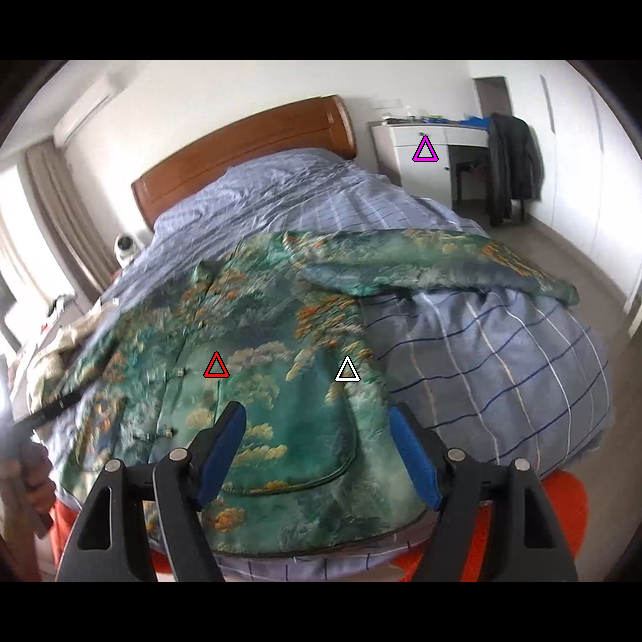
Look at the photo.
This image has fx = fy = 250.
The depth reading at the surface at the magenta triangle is 1175 mm.
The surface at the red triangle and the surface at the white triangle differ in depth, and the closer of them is the surface at the white triangle.
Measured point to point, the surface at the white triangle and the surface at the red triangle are 171 mm apart.
